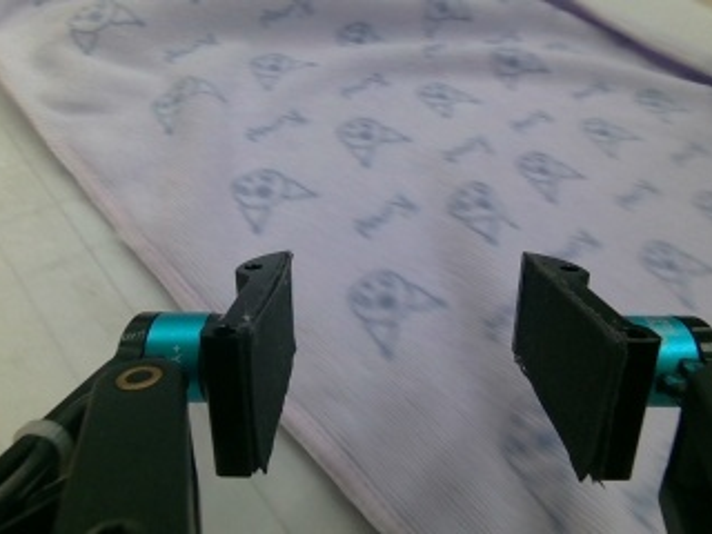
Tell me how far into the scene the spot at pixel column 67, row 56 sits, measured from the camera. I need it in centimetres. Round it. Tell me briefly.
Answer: 21 centimeters or so.
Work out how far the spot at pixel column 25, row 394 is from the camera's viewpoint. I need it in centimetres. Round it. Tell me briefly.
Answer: 12 centimeters from the camera.
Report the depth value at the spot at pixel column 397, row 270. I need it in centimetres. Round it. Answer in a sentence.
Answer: It's roughly 16 centimeters from the lens.
